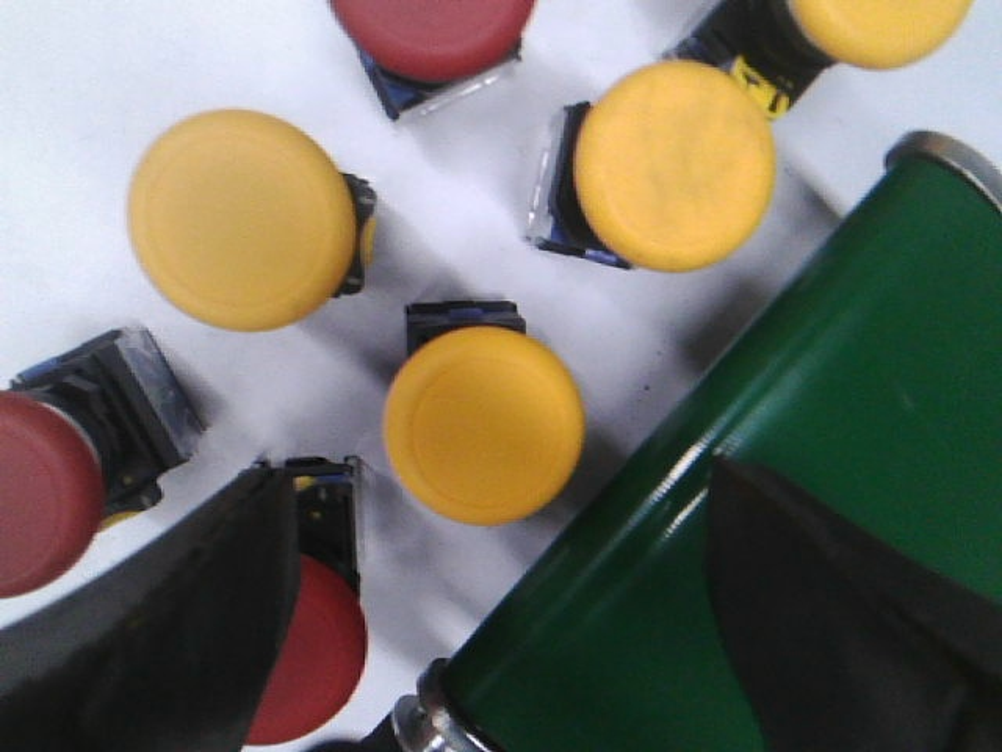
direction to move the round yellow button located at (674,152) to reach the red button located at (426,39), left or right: left
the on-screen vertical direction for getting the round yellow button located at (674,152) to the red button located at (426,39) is up
